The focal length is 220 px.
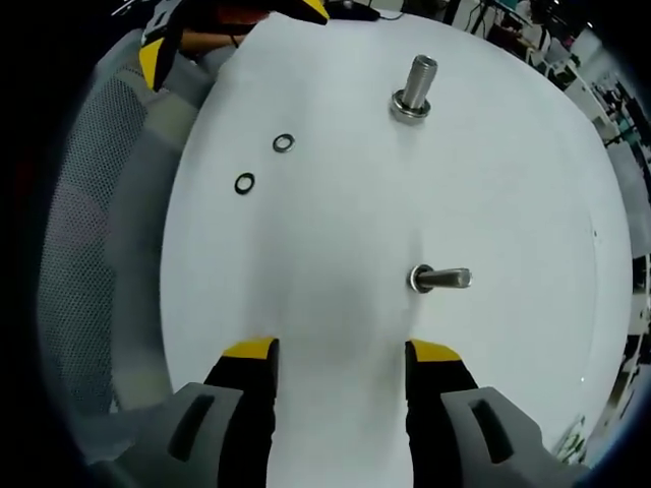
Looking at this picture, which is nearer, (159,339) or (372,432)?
(372,432)

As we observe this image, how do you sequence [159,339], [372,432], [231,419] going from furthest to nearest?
[159,339], [372,432], [231,419]

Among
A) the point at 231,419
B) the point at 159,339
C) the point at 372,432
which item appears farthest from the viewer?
the point at 159,339

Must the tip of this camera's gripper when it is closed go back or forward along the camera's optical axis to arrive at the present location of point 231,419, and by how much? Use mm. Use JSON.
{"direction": "back", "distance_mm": 80}

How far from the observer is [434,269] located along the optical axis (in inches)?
5.65

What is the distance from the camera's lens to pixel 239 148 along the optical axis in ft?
0.539

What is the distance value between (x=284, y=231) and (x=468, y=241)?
141 mm

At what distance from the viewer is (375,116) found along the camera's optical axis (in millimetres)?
165

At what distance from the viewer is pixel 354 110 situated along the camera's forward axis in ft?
0.547

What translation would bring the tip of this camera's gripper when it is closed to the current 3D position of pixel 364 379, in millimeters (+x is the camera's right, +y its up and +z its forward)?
(19, -31, 8)

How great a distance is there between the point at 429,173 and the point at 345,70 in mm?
152

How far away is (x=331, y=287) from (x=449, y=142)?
164 millimetres

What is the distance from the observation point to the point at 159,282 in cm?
15.7

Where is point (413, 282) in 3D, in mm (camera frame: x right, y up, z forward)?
(54, -22, 136)

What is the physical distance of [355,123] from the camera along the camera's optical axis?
164 mm

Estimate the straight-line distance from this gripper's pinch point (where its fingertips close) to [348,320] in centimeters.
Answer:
2.1

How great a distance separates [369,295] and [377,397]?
0.261ft

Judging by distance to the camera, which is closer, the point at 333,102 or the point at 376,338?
the point at 376,338

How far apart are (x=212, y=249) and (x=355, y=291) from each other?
11.3 cm

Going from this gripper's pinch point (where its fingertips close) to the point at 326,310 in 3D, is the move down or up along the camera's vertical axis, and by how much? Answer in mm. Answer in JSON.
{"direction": "up", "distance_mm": 20}

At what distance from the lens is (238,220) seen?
0.504 ft

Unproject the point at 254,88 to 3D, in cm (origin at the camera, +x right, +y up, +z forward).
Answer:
(-8.5, 17.6, 17.8)

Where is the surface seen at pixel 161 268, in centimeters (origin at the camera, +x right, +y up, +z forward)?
(-15.5, -1.8, 15.1)

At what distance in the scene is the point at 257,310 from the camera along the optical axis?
0.469 feet

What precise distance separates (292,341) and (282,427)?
0.270 feet

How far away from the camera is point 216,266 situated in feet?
0.488
